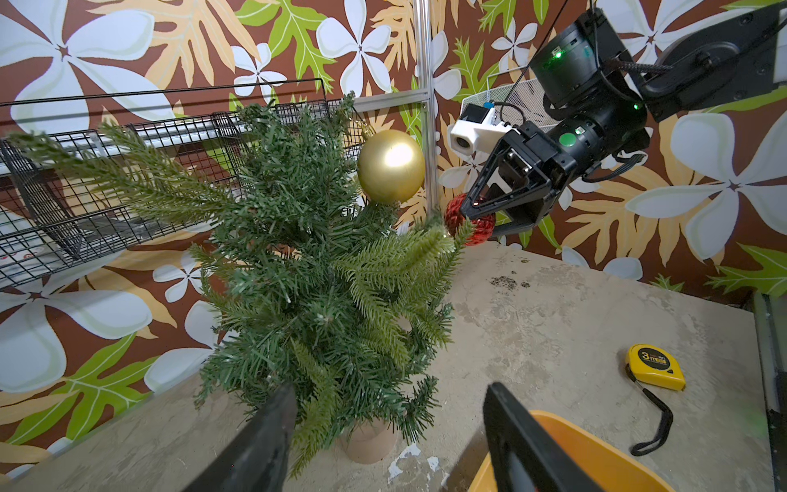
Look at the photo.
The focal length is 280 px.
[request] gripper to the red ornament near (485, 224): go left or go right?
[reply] Right.
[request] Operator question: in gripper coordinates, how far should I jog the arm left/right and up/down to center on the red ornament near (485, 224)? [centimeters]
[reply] Right: 9.9 centimeters / down: 2.7 centimeters.
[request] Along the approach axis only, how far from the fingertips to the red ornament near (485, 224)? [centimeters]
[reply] About 20.7 centimeters.
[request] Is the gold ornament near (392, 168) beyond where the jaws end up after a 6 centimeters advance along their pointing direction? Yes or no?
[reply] Yes.
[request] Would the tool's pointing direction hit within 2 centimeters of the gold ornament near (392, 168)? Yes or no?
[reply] No.
